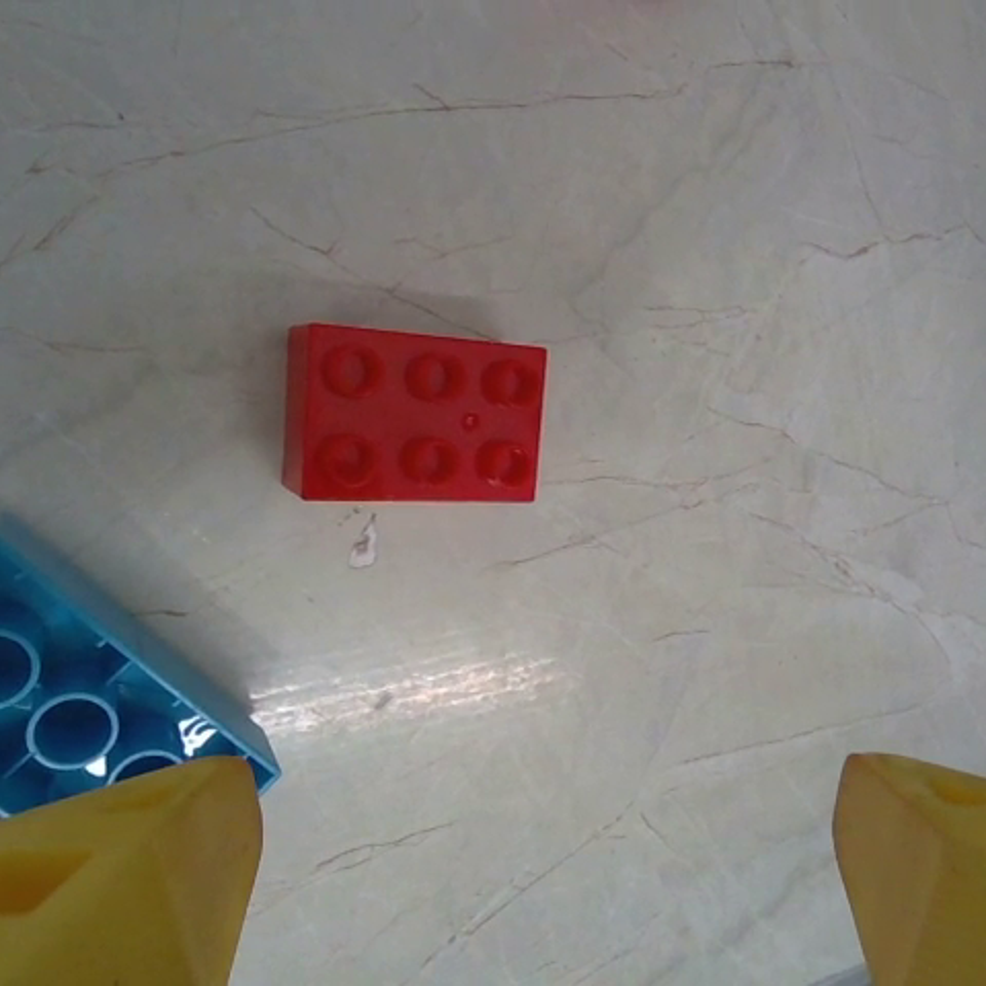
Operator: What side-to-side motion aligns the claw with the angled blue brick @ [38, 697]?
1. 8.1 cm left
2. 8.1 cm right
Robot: 1
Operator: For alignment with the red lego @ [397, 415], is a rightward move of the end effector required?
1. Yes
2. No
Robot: 2
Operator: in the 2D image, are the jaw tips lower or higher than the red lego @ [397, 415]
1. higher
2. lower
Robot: 2
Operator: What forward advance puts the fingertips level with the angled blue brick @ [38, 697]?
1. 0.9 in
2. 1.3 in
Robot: 2
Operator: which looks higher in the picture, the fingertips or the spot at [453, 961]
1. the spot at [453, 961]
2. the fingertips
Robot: 2
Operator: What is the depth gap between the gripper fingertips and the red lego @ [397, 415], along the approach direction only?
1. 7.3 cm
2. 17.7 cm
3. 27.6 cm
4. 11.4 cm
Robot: 1
